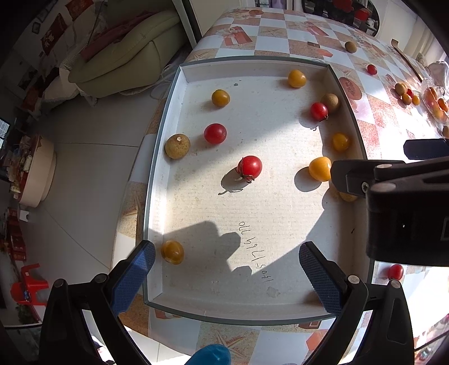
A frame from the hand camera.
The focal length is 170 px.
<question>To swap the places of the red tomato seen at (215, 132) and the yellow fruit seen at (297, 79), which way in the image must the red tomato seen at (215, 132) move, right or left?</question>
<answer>right</answer>
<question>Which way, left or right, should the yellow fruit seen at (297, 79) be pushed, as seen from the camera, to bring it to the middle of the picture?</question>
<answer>left</answer>
